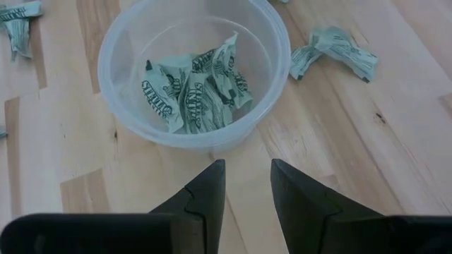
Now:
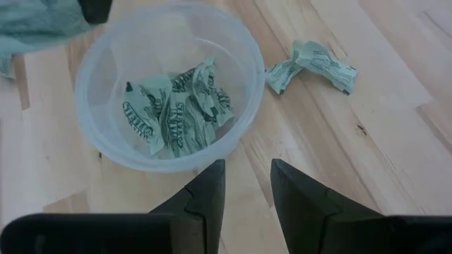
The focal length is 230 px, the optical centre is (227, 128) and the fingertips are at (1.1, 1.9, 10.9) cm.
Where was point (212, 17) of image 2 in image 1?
out of view
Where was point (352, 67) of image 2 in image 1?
[373, 54]
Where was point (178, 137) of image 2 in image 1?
[196, 117]
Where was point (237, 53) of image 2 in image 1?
[261, 32]
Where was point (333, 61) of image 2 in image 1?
[354, 47]
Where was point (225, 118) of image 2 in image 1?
[243, 101]
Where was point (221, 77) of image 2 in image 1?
[239, 60]
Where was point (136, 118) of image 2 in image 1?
[155, 96]
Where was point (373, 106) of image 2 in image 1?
[393, 94]
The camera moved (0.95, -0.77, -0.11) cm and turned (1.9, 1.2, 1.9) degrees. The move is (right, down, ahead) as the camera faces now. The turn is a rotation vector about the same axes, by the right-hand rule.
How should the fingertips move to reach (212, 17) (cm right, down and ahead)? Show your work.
Match in image 1: out of view, so can't triangulate
Depth ≈ 14.0 cm
Right of the camera = (x - centre x) * depth / focal length = (212 - 227) * 14.0 / 230 = -0.9 cm
Down from the camera = (y - centre y) * depth / focal length = (17 - 128) * 14.0 / 230 = -6.8 cm
From the fingertips = (right, down, depth) - fingertips = (-0.9, -6.8, 14.0) - (1.1, 1.9, 10.9) = (-2.0, -8.7, 3.1) cm
If I closed now, would that point be between the fingertips? no
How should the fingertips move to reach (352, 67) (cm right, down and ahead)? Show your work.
Match in image 1: (373, 54)
Lens distortion: small
Without the rotation = (373, 54) rotated by (-1.9, -1.2, -1.9) degrees = (363, 59)
Shift in x = 363 - 352 = 11 px
Pixels from centre = 363 - 227 = 136 px
Depth = (focal length * move right - pixels from centre * move ahead) / shift = (230 * 0.95 - 136 * (-0.11)) / 11 = (218.5 - (-14.96)) / 11 = 233.46 / 11 = 21.2 cm
Right of the camera ≈ 11.7 cm
Down from the camera ≈ -5.8 cm
From the fingertips = (right, down, depth) - fingertips = (11.7, -5.8, 21.2) - (1.1, 1.9, 10.9) = (10.6, -7.7, 10.3) cm
If I closed now, would that point be between the fingertips? no
